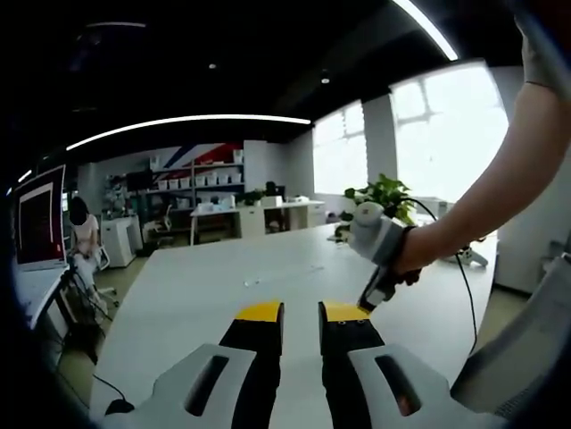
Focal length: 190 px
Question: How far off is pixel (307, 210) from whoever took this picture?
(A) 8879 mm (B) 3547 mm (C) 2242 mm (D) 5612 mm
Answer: B

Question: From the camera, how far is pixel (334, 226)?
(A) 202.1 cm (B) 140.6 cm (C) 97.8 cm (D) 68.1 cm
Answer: B

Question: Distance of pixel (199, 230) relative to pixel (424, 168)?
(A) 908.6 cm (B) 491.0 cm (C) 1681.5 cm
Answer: B

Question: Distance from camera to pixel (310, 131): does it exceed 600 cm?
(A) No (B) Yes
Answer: A

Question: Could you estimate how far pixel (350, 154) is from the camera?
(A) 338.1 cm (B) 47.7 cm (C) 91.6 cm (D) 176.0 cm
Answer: A

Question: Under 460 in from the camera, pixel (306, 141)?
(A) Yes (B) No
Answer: A

